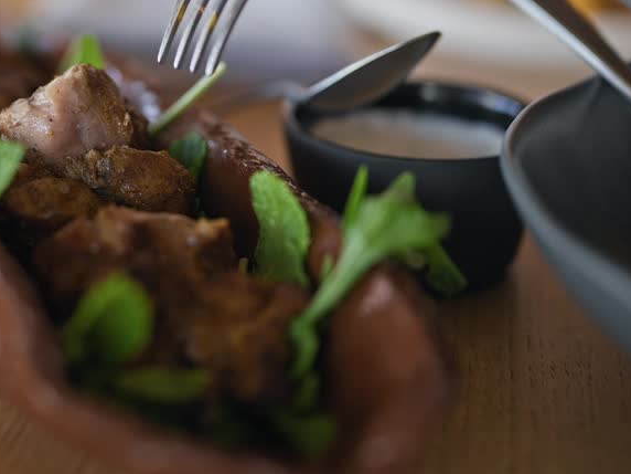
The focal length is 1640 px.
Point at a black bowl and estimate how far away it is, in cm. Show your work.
Pixel: (435, 178)
Endpoints: (285, 113), (522, 229)
Size in the image = sqrt((522 - 285)**2 + (229 - 113)**2) = 264 px
Real size ~ 7.4 cm
Depth = focal length * real size / size in the image = 1640 * 7.4 / 264 = 46.0 cm
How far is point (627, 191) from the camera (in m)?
0.437
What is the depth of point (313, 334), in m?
0.374
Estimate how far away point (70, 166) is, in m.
0.426
